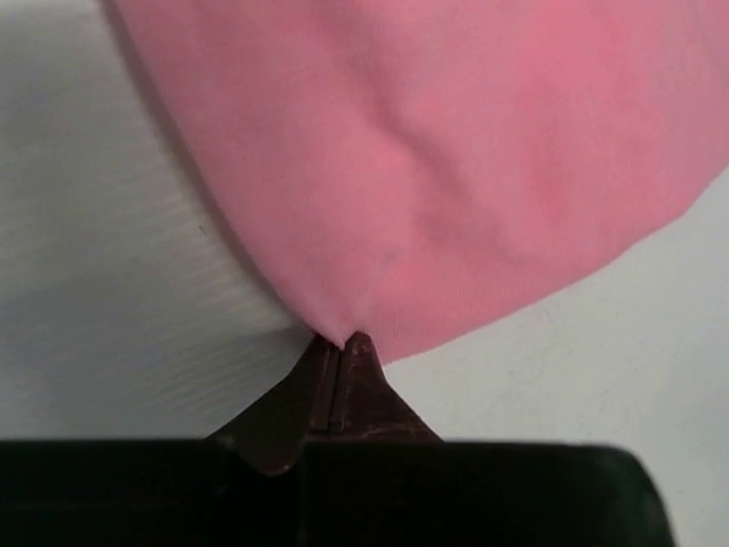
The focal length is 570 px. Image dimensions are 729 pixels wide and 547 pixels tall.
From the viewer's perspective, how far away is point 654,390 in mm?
244

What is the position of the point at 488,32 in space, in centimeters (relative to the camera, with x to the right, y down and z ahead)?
(2.9, -5.6, 13.3)

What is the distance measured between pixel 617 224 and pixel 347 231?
0.091 m

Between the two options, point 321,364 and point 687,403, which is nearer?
point 321,364

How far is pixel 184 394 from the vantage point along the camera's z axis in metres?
0.136

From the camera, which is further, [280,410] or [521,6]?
[521,6]

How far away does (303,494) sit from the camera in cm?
3.6

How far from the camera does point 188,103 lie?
0.110 meters

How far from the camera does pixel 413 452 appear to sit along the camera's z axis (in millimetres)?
34

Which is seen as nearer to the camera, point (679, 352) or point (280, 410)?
point (280, 410)

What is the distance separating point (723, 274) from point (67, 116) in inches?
9.76

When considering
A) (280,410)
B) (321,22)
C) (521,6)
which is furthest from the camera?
(521,6)

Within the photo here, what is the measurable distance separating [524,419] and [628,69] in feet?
0.397

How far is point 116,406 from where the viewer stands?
128 millimetres

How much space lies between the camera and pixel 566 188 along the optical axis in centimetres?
16.1

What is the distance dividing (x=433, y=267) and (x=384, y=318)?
1.9cm

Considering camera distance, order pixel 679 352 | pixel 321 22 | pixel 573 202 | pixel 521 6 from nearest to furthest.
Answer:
pixel 321 22
pixel 521 6
pixel 573 202
pixel 679 352

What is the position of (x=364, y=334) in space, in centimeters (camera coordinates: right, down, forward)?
(0.0, 1.5, 14.0)

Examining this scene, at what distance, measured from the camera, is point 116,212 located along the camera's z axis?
114mm

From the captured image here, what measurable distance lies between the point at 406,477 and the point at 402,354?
0.409ft

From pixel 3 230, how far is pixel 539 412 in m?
0.178

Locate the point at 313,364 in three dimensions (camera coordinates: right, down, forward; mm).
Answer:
(-10, 19, 117)

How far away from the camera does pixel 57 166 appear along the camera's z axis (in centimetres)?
10.6
